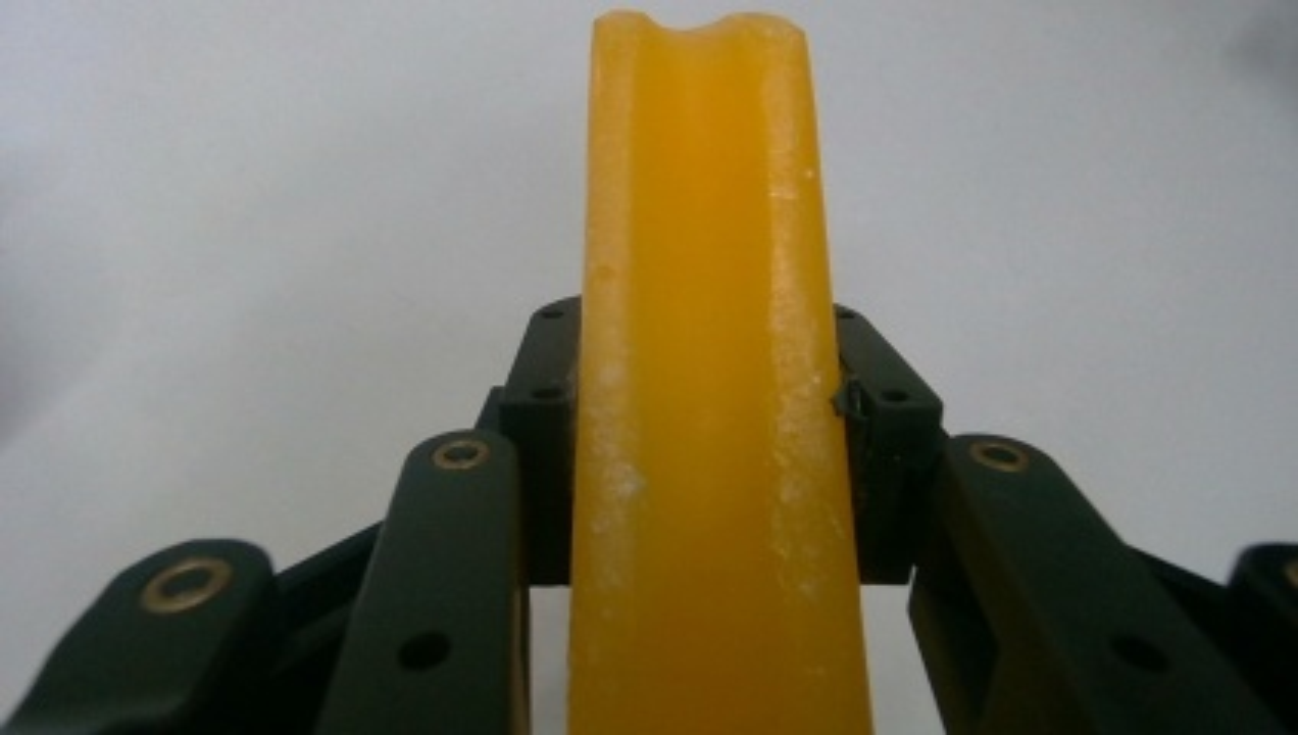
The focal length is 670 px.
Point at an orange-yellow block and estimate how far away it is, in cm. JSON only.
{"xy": [717, 647], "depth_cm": 7.0}
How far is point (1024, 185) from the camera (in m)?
0.224
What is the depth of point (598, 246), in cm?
8.8
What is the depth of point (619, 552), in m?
0.073
